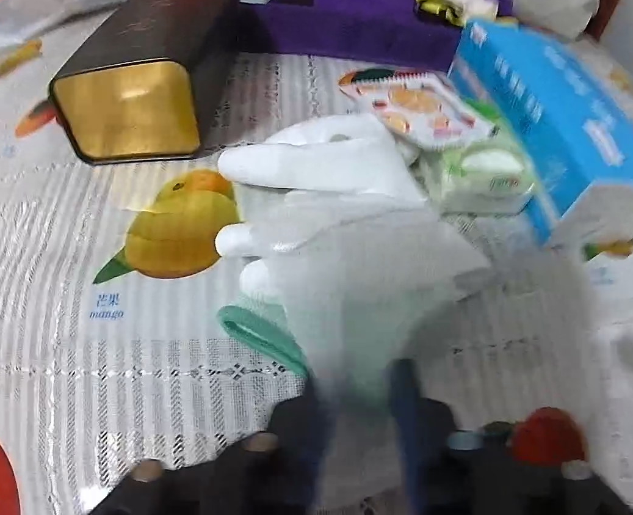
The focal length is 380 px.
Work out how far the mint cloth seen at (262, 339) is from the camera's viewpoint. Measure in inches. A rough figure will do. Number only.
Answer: 5
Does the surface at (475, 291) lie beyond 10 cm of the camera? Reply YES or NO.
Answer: YES
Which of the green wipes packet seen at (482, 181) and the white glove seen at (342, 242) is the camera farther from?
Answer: green wipes packet
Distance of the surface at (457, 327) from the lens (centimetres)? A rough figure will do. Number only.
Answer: 15
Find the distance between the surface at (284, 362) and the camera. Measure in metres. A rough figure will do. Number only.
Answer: 0.13
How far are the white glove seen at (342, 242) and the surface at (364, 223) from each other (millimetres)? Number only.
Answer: 12
